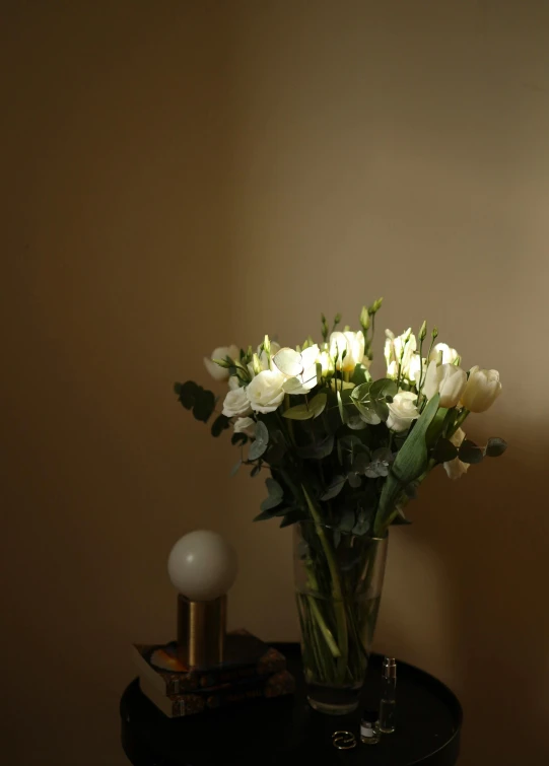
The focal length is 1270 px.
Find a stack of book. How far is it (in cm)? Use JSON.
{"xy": [216, 681], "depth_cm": 169.5}
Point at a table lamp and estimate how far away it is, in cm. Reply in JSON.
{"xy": [202, 595], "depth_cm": 169.2}
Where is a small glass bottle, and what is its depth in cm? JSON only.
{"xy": [388, 697], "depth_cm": 166.2}
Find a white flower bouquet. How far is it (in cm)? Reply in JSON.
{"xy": [345, 458], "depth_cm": 166.3}
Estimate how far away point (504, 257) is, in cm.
190.8
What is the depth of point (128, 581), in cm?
197.8
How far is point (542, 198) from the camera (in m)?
1.88
